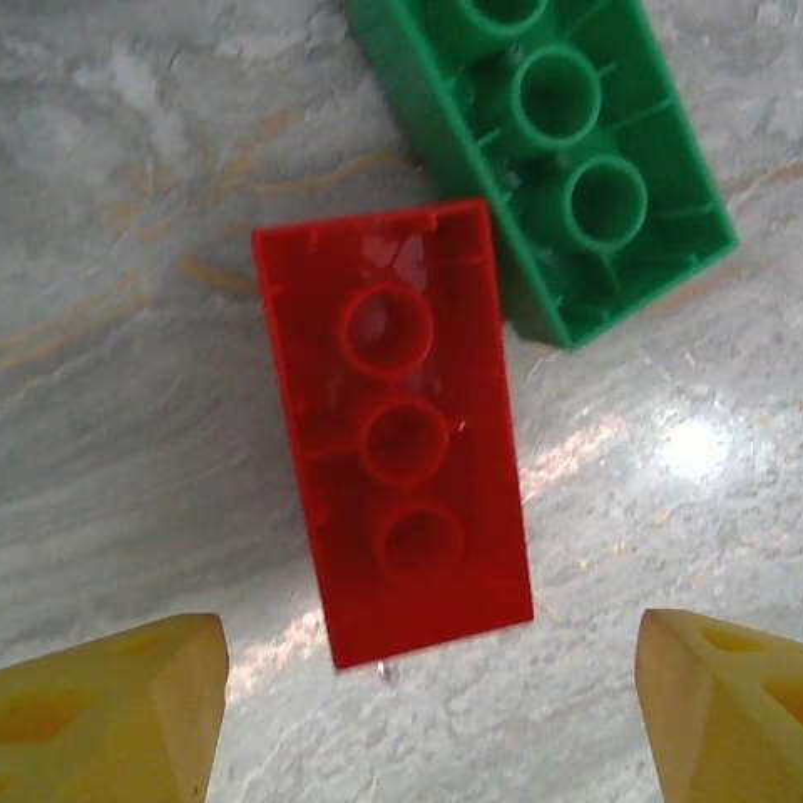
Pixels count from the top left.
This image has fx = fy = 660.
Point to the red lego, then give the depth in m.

column 404, row 425, 0.096 m

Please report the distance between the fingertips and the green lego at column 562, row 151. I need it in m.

0.074 m

